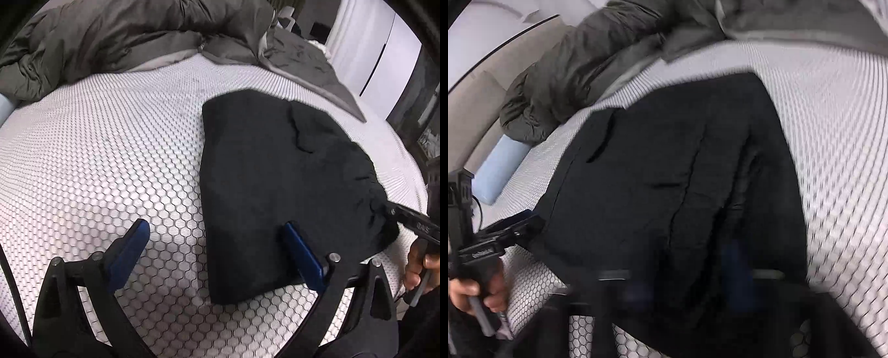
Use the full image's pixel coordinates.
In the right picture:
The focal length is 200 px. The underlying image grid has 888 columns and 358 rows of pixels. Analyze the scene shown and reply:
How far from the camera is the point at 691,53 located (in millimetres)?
447

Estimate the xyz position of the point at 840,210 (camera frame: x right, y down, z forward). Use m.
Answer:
(0.136, 0.024, 0.113)

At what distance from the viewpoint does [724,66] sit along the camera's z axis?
32.9 centimetres

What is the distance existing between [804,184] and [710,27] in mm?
497

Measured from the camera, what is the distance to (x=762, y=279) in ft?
0.234

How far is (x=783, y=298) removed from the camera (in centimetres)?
5.7

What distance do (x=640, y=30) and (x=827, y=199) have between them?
2.117ft

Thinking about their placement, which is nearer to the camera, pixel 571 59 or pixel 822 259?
pixel 822 259

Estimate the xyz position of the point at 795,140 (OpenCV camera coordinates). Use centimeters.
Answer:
(12.8, -4.1, 16.9)

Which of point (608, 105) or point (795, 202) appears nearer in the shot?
point (795, 202)

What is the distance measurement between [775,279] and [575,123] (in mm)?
629

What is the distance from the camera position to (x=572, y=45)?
19.47 inches

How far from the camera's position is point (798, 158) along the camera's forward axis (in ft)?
0.518

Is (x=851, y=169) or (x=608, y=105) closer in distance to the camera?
(x=851, y=169)

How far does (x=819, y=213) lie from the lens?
0.123 metres

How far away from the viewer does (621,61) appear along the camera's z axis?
52.8 centimetres

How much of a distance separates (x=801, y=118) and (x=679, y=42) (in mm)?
453
